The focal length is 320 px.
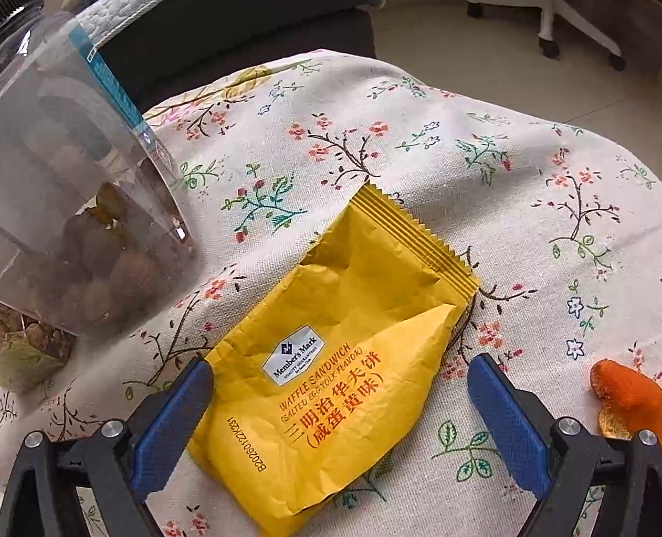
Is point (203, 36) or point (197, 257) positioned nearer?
point (197, 257)

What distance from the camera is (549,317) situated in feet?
0.35

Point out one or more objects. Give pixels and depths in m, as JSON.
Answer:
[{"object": "yellow waffle-sandwich wrapper", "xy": [347, 360], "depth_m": 0.110}]

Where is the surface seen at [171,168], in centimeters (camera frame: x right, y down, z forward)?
(-8.7, -5.5, 15.6)

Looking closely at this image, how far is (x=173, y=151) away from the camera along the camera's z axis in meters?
0.18

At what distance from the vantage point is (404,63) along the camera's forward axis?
0.64 metres

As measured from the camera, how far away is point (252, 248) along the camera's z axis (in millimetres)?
141

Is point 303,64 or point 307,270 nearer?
point 307,270

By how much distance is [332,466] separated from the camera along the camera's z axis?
8.9 centimetres

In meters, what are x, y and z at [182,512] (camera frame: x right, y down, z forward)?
(-0.063, 0.101, 0.096)

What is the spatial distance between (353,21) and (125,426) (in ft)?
1.49

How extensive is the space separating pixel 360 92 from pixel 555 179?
126 mm

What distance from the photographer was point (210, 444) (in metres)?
0.10

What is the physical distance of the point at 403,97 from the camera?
6.81 inches

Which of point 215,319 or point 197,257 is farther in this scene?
point 197,257

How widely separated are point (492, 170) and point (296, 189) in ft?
0.31

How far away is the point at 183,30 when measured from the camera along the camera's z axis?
25.4 centimetres

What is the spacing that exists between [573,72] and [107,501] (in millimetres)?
1050
